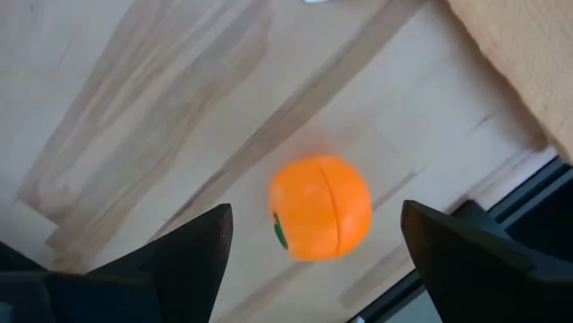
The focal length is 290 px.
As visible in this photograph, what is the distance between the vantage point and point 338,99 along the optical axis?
16.0 cm

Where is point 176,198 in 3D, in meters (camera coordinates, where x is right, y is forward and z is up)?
(-0.067, 0.173, -0.020)

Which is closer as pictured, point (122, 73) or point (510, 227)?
point (122, 73)

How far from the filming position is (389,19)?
0.486 ft

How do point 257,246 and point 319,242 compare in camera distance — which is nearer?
point 319,242

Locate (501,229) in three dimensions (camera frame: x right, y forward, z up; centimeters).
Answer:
(13.7, 18.5, -4.2)

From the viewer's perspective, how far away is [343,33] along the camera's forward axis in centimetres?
14.9

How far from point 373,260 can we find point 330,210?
0.295 ft

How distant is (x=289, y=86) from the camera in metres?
0.16

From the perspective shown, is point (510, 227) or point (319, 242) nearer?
point (319, 242)

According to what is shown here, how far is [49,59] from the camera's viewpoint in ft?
0.47

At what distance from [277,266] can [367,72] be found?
132mm

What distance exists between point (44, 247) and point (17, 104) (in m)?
0.09

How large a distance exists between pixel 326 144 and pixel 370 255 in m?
0.08

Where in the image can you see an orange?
(320,220)

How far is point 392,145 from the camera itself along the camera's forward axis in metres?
0.17

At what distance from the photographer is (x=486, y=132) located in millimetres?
171

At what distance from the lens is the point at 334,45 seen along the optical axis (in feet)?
0.49
